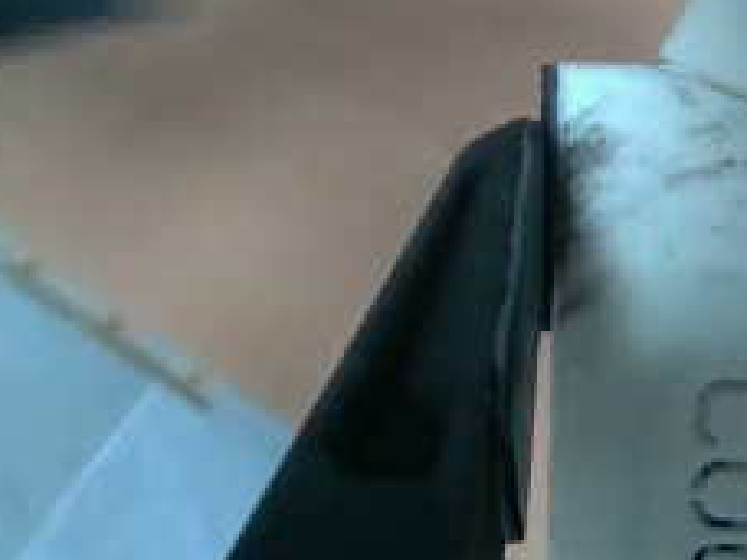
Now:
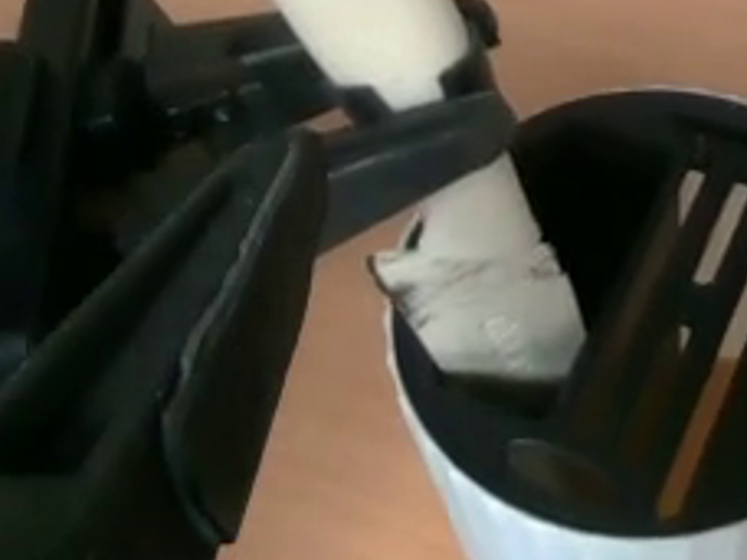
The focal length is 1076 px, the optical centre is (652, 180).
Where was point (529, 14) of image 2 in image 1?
out of view
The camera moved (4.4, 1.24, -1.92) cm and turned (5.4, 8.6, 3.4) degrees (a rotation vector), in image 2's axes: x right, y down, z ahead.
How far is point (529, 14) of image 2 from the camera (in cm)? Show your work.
Match in image 1: out of view, so can't triangulate
Depth ≈ 68.7 cm
